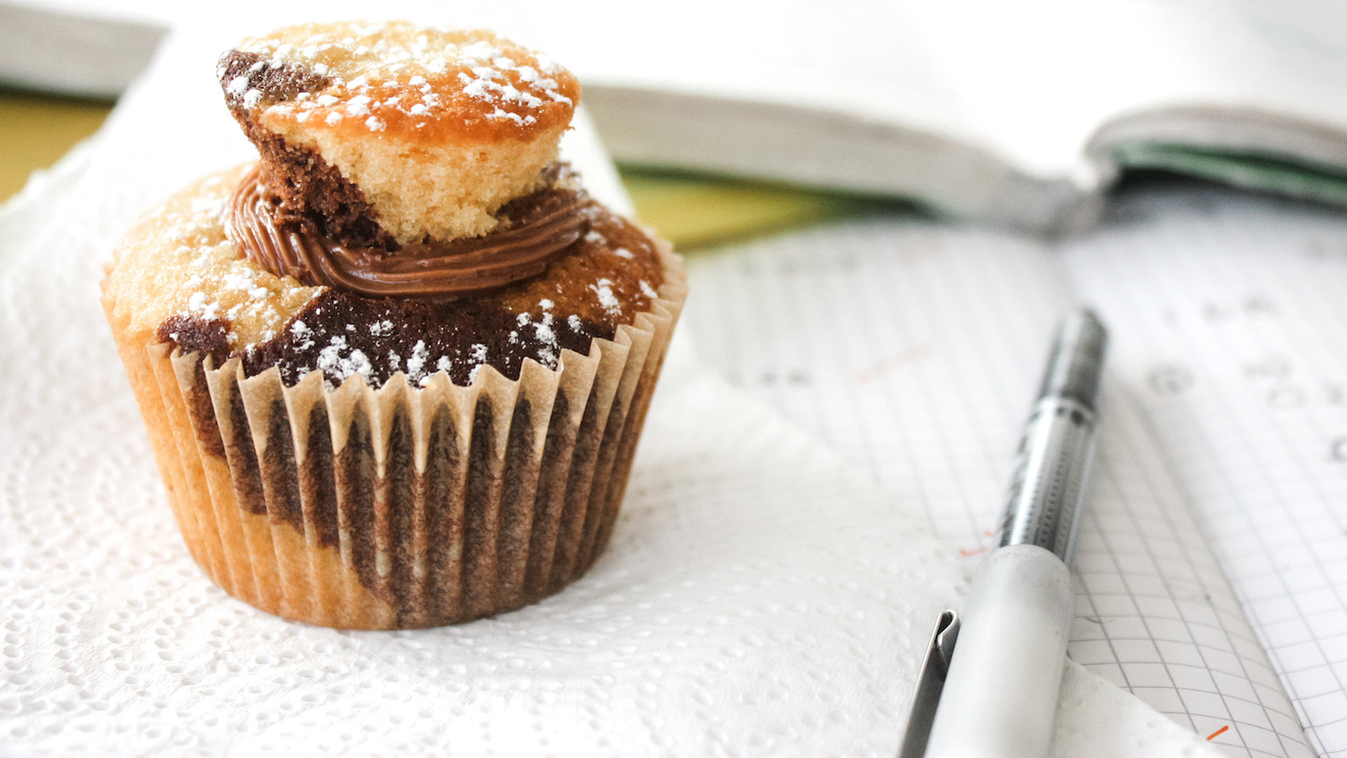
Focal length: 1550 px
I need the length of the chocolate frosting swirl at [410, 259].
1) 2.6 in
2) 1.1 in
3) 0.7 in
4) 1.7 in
4
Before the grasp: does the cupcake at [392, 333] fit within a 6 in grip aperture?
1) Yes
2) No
1
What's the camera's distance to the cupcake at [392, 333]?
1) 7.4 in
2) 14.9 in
1
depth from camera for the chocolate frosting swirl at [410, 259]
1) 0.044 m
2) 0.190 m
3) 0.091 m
2
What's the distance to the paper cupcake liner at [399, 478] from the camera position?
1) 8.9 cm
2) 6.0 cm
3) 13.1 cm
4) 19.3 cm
4
